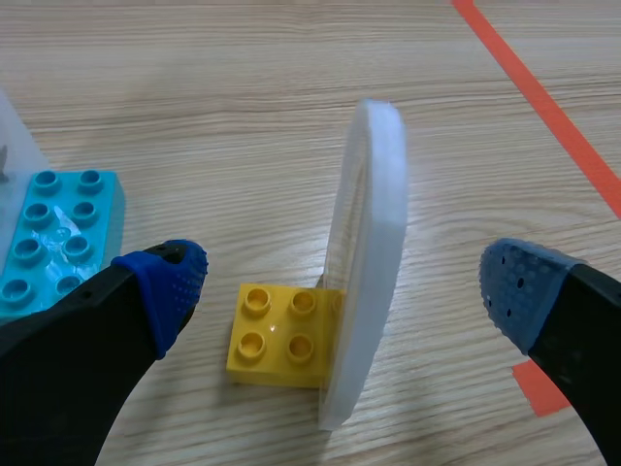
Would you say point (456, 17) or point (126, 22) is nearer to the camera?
point (126, 22)

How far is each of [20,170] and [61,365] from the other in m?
0.12

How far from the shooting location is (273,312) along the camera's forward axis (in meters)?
0.13

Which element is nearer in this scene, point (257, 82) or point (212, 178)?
point (212, 178)

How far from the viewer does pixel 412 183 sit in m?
0.20

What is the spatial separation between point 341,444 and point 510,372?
0.07m

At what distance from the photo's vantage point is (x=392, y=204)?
60 millimetres

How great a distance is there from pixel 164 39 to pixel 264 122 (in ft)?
0.33

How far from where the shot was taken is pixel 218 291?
0.16 m

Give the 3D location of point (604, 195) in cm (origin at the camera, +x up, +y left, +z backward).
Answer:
(2.6, -16.2, -21.1)

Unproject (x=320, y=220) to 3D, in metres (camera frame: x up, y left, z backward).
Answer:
(0.010, -0.003, -0.181)

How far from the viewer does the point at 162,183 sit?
0.601 ft

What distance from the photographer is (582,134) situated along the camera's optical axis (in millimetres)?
238

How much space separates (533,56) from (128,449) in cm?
34.3

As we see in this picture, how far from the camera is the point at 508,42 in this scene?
0.29 metres

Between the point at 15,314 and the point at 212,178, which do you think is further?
the point at 212,178

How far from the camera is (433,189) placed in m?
0.20

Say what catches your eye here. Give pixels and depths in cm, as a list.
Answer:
- white disc (369, 263): 6.2 cm
- light blue brick (57, 239): 14.2 cm
- yellow brick (277, 334): 13.0 cm
